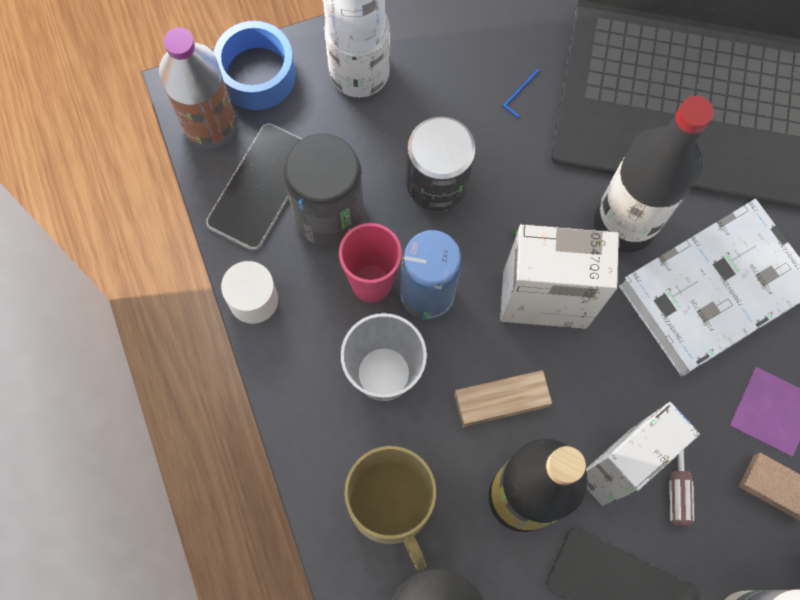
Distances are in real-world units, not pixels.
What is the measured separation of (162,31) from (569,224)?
1.26 meters

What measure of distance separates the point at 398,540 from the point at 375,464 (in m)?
0.10

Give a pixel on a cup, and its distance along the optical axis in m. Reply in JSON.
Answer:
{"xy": [383, 356], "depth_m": 1.214}

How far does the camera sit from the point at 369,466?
1167mm

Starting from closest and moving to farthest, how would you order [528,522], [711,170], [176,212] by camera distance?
[528,522]
[711,170]
[176,212]

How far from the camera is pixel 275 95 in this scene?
1.28 m

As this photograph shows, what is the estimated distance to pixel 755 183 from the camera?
4.160 feet

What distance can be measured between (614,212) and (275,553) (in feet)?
3.41

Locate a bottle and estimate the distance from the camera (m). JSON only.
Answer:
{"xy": [654, 177], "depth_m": 1.063}

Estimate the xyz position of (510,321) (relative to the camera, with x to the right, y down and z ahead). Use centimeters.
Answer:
(12.7, 2.5, 122.6)

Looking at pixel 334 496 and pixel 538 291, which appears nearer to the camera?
pixel 538 291

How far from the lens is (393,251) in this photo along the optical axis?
1.16 m

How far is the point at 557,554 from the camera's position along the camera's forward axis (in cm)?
116.1

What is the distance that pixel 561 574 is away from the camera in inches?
45.18

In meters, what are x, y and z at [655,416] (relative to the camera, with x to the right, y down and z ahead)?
(0.246, 0.112, 1.026)

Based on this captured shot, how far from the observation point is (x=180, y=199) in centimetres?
210.6

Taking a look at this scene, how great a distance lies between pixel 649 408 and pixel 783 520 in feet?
0.61

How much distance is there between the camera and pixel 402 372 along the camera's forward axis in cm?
120.9

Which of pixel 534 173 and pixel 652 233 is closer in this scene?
pixel 652 233
